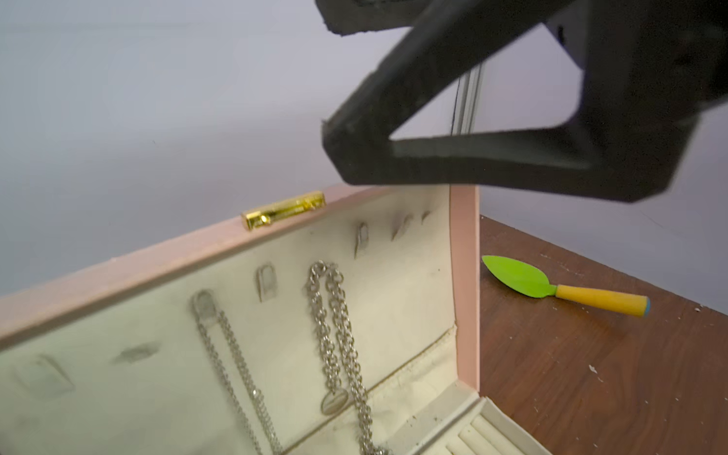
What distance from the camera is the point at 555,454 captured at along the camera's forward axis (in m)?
0.26

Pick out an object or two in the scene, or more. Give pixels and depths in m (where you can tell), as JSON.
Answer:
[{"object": "jewelry chain", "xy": [351, 353]}, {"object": "jewelry box", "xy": [463, 284], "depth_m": 0.228}, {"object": "small tag", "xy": [334, 400], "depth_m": 0.186}, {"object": "thinner strand", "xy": [245, 375]}, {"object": "padded ring rolls", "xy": [478, 446]}]

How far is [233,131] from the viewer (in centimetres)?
39.4

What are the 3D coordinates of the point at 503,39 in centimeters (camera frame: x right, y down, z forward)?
(3.0, -3.7, 7.4)

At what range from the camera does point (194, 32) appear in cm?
33.9

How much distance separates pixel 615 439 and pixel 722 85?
0.34 metres

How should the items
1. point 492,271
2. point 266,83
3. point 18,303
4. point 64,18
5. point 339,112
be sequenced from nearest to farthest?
1. point 339,112
2. point 18,303
3. point 64,18
4. point 266,83
5. point 492,271

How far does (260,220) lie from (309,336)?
6.5cm

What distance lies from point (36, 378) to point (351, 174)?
0.433 ft

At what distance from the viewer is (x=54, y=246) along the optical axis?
0.32 metres

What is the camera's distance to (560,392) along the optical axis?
31.2 cm

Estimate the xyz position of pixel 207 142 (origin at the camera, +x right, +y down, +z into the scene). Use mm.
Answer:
(-172, -84, 380)

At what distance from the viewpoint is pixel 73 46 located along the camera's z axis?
0.947ft

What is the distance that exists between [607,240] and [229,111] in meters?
0.60

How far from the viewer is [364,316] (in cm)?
19.0

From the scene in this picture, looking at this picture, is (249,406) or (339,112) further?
(249,406)

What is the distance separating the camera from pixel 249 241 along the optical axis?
141mm

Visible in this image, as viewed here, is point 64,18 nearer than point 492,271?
Yes
